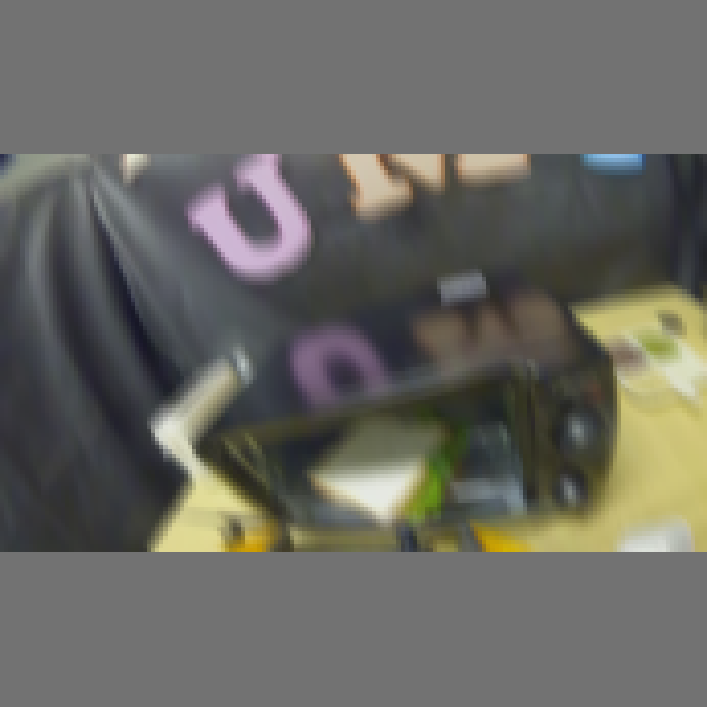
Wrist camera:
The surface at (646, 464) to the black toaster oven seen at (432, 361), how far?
27.0 cm
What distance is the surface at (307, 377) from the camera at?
24.7 cm
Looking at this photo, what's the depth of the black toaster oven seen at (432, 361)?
18.8 cm
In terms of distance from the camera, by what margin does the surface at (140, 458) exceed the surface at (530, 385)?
49.5 cm
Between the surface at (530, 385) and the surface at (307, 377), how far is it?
16.2 cm
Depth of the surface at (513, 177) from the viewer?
45.1 cm
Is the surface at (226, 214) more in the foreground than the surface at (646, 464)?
Nope
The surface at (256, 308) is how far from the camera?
73.3 cm
